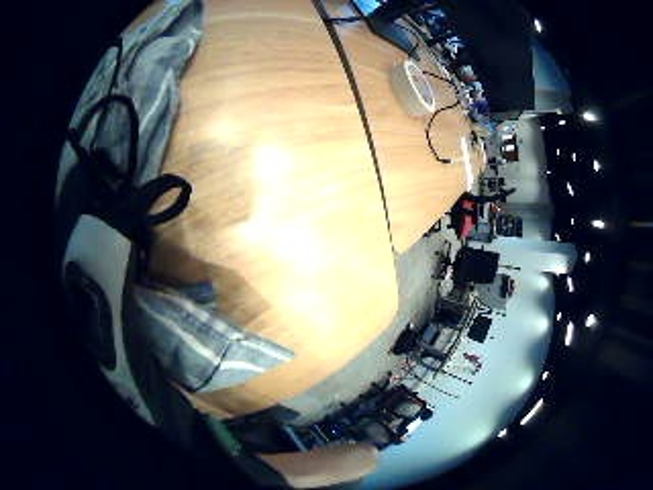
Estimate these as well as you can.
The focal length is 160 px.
the point at (x=260, y=292) depth (from camera) (mm) = 81
camera-to-point at (x=403, y=160) distance (mm) = 225
camera range to the point at (x=311, y=217) (mm) = 96
deeper of the point at (x=229, y=286) and the point at (x=403, y=335) = point at (x=403, y=335)
